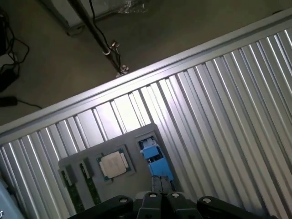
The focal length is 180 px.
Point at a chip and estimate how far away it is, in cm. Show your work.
Location: (112, 164)
Endpoints: (101, 169), (126, 159)
Size in the image = √((126 - 101)² + (169 - 159)²) = 27 px
Physical size ≈ 4.9 cm
Distance from the camera = focal length · physical size / size in the image = 180 · 4.9 / 27 = 32.7 cm
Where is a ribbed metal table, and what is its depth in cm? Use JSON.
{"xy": [218, 113], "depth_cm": 35.4}
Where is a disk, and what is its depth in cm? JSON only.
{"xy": [155, 158], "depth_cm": 19.8}
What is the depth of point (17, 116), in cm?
118.3
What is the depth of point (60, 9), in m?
1.028
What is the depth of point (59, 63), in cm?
119.6
